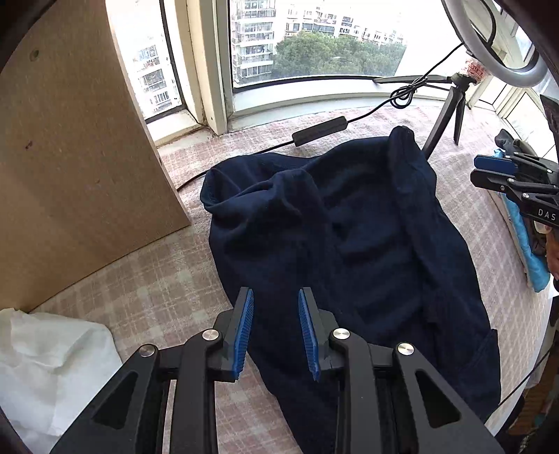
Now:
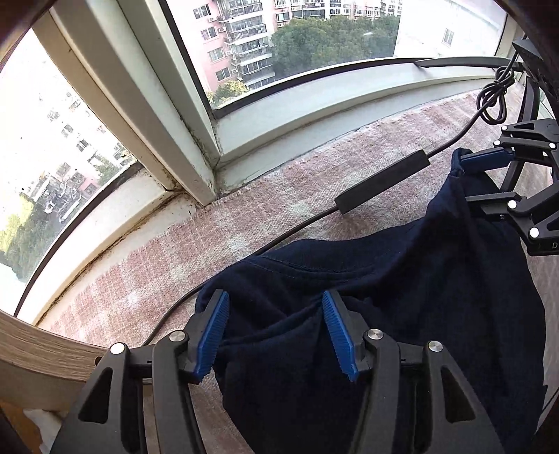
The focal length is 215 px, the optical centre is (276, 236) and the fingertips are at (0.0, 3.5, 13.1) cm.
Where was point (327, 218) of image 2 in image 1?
[287, 147]
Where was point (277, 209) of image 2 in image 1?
[260, 141]
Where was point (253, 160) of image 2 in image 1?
[251, 118]
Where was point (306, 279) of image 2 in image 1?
[271, 165]
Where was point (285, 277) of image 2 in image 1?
[259, 162]
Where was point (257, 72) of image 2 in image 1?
[255, 77]
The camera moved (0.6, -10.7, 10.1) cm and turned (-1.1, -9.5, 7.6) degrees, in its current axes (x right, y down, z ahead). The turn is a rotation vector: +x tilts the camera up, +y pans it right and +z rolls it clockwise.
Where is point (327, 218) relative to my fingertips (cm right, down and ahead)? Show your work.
Match in image 1: (287, 147)
Lens distortion: too large to triangulate
Estimated depth ≈ 15.0 cm
Right of the camera = (x − centre x) × depth / focal length = (327 − 276) × 15.0 / 215 = 3.6 cm
Down from the camera = (y − centre y) × depth / focal length = (218 − 236) × 15.0 / 215 = -1.3 cm
From the fingertips = (right, down, depth) − fingertips = (3.6, -1.3, 15.0) − (0.0, 3.5, 13.1) = (3.6, -4.8, 1.9) cm
Between the fingers? no
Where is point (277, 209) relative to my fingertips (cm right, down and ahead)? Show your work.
Match in image 1: (260, 141)
Lens distortion: too large to triangulate
Estimated depth ≈ 15.6 cm
Right of the camera = (x − centre x) × depth / focal length = (277 − 276) × 15.6 / 215 = 0.1 cm
Down from the camera = (y − centre y) × depth / focal length = (209 − 236) × 15.6 / 215 = -2.0 cm
From the fingertips = (right, down, depth) − fingertips = (0.1, -2.0, 15.6) − (0.0, 3.5, 13.1) = (0.1, -5.5, 2.5) cm
Between the fingers? no
